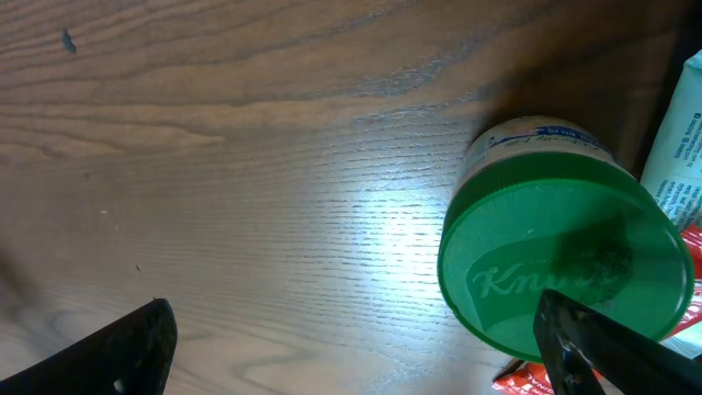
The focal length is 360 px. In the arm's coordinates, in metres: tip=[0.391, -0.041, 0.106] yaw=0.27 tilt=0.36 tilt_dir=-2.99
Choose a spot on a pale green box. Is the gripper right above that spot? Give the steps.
Pale green box: pixel (679, 143)
Going straight down, the gripper lands at: (423, 183)
Error right in the image ≈ 0.097 m
Error up in the image ≈ 0.037 m
Image right, in the arm's axes = (cos(yaw), sin(yaw)) = (cos(0.27), sin(0.27)) = (0.964, 0.267)
Image up, in the arm's axes = (-sin(yaw), cos(yaw)) = (-0.267, 0.964)
Move = error right × image right + error up × image up = 0.097 × (0.964, 0.267) + 0.037 × (-0.267, 0.964) = (0.084, 0.062) m
Target = tip + move = (0.391, -0.041) + (0.084, 0.062) = (0.475, 0.021) m
Length of the move = √(0.084² + 0.062²) = 0.104 m
Lined up (within 0.02 m)? 0.104 ≥ 0.02, so no
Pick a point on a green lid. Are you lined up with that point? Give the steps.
Green lid: pixel (554, 258)
Going straight down, the gripper lands at: (423, 183)
Error right in the image ≈ 0.051 m
Error up in the image ≈ 0.013 m (measured parallel to the ground, though from here the point appears below the landing spot)
Image right, in the arm's axes = (cos(yaw), sin(yaw)) = (cos(0.27), sin(0.27)) = (0.964, 0.267)
Image up, in the arm's axes = (-sin(yaw), cos(yaw)) = (-0.267, 0.964)
Move = error right × image right + error up × image up = 0.051 × (0.964, 0.267) + 0.013 × (-0.267, 0.964) = (0.046, 0.026) m
Target = tip + move = (0.391, -0.041) + (0.046, 0.026) = (0.437, -0.015) m
Length of the move = √(0.046² + 0.026²) = 0.053 m
Lined up (within 0.02 m)? 0.053 ≥ 0.02, so no
